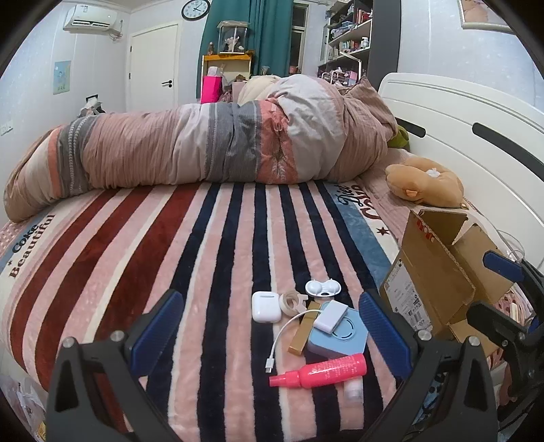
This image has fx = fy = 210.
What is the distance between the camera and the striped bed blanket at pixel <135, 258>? It's about 0.339 m away.
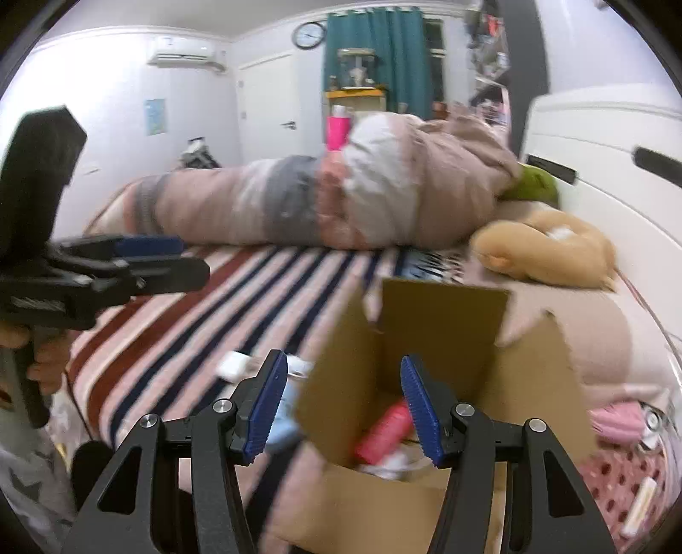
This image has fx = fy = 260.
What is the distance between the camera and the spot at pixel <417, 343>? It's about 0.265 m away.
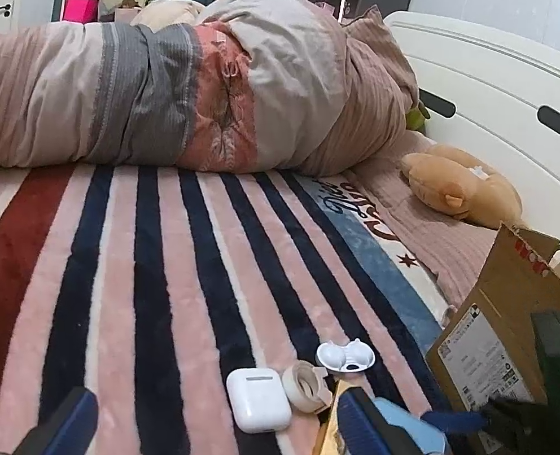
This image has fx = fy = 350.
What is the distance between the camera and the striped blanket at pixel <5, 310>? It's about 0.216 m away.
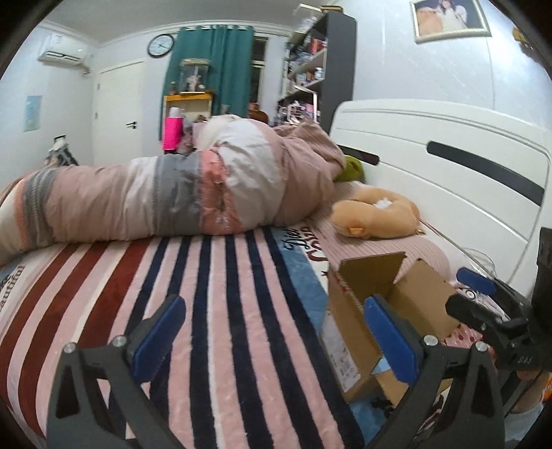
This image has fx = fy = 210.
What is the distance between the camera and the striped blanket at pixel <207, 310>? It's about 0.390 m away.
